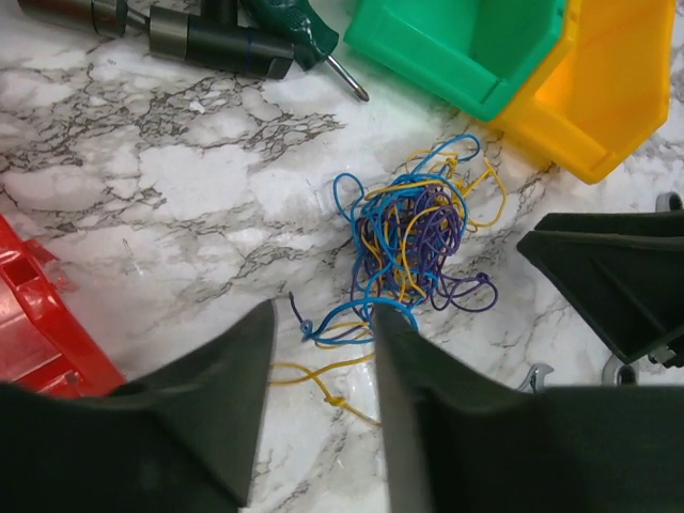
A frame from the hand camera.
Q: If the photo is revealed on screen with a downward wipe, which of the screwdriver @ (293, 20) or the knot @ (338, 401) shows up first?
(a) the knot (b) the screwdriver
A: (b) the screwdriver
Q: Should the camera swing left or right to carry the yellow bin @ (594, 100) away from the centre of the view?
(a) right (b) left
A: (b) left
